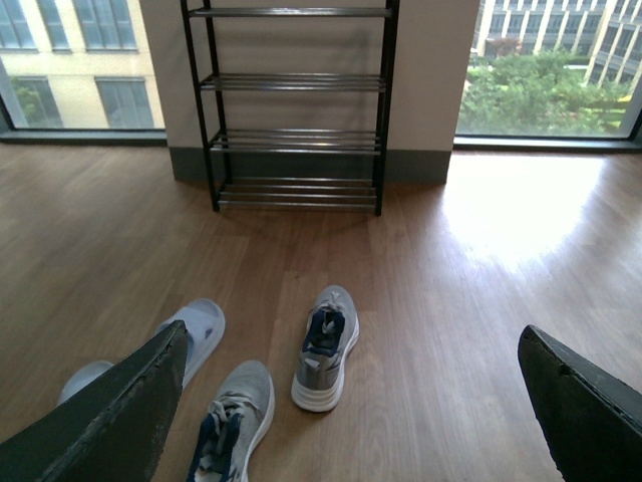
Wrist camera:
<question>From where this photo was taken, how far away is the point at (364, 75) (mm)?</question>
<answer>1179 mm</answer>
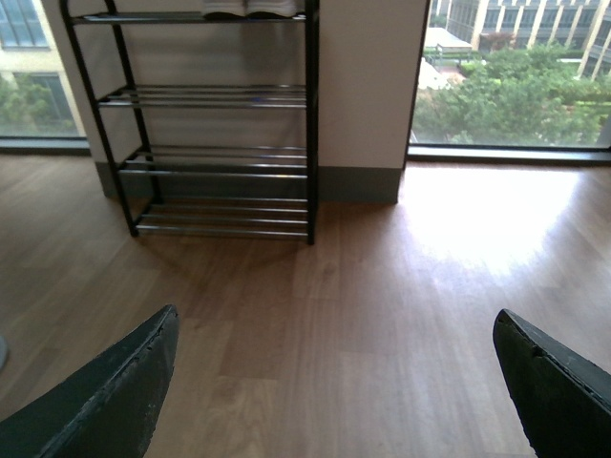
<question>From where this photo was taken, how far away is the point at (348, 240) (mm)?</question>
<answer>1012 mm</answer>
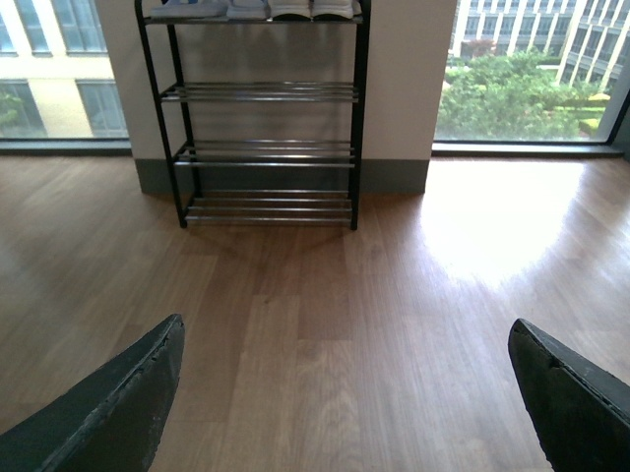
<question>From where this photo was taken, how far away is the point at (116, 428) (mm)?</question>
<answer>70 mm</answer>
